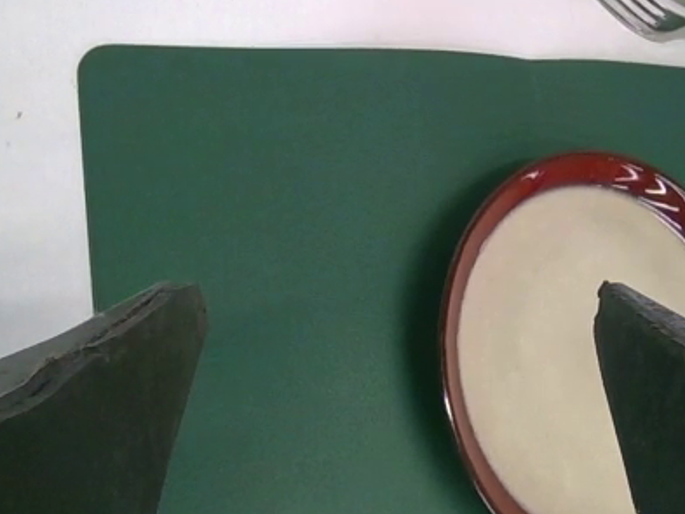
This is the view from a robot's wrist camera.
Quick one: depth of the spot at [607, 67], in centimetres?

About 38.0cm

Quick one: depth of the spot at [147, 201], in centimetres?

About 27.5cm

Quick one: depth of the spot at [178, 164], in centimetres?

About 28.2cm

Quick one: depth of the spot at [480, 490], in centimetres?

About 27.6cm

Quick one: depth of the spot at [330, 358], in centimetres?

About 28.8cm

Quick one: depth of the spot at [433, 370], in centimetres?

About 30.3cm

